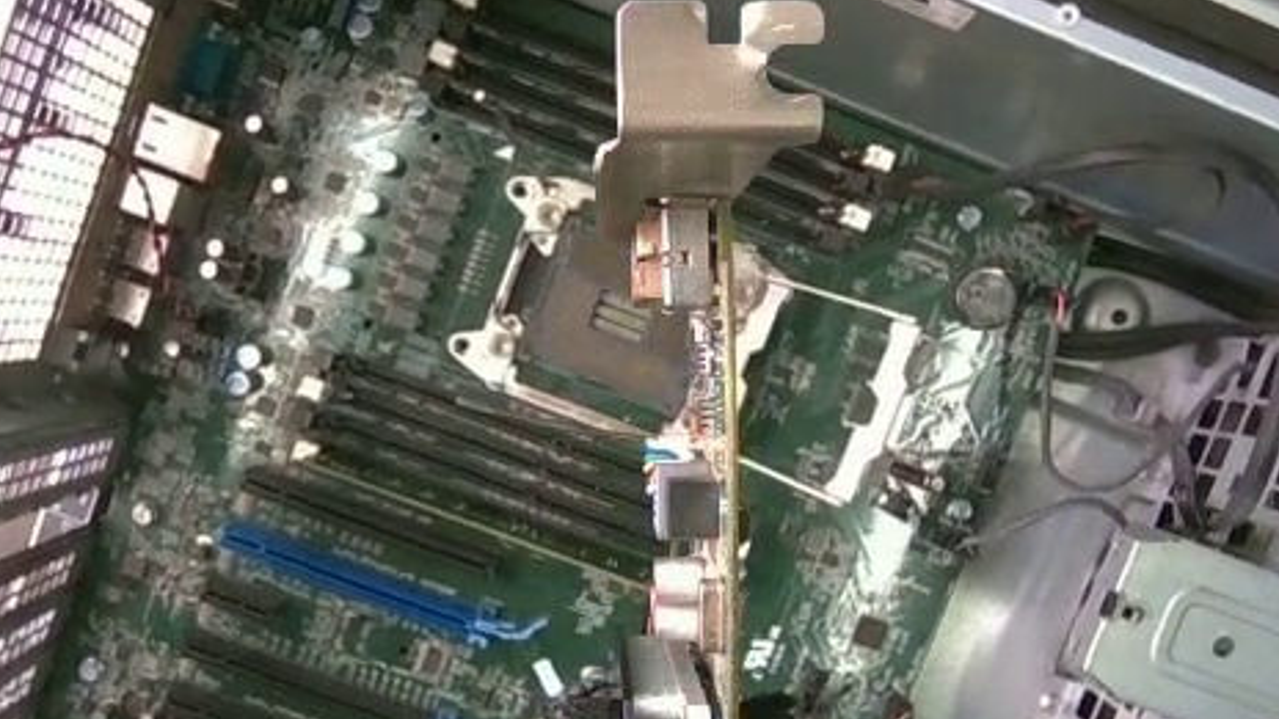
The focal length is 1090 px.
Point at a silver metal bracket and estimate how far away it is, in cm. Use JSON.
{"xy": [701, 108], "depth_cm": 13.1}
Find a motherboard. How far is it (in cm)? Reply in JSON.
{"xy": [387, 519], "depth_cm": 36.7}
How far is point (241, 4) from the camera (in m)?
0.341
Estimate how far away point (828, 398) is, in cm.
37.4
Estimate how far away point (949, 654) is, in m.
0.394
